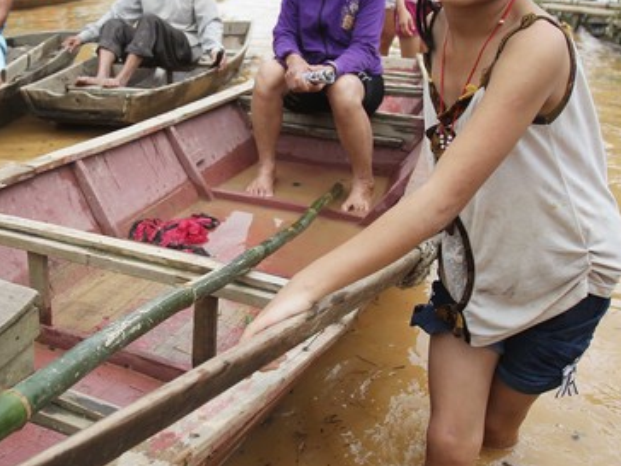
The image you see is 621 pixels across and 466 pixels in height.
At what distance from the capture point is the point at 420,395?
2544 millimetres

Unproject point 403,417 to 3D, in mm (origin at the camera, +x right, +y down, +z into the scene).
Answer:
(298, 611, 2416)

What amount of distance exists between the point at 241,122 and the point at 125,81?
115 cm

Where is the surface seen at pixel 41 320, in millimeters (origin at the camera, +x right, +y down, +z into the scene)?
(-907, 297, 2246)

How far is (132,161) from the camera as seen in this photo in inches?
128

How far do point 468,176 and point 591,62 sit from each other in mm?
9507

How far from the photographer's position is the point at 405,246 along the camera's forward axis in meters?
1.35

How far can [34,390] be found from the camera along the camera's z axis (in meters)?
0.93

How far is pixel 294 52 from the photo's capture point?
139 inches

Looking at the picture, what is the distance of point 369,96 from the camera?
363cm

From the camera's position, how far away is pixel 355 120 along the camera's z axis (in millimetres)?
3382

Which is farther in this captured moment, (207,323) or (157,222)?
(157,222)

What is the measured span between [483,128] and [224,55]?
4275mm

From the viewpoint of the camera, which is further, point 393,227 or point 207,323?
point 207,323

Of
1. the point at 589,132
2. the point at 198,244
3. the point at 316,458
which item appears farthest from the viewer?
the point at 198,244

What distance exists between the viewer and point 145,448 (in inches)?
54.0

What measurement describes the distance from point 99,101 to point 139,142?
122 centimetres

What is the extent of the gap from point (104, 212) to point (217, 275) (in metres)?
1.37

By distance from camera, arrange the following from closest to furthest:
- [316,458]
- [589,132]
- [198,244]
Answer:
[589,132]
[316,458]
[198,244]

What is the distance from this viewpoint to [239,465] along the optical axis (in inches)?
82.2

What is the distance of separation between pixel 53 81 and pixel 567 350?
4059 millimetres

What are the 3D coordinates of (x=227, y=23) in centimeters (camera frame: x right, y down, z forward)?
(-84, -214, 686)
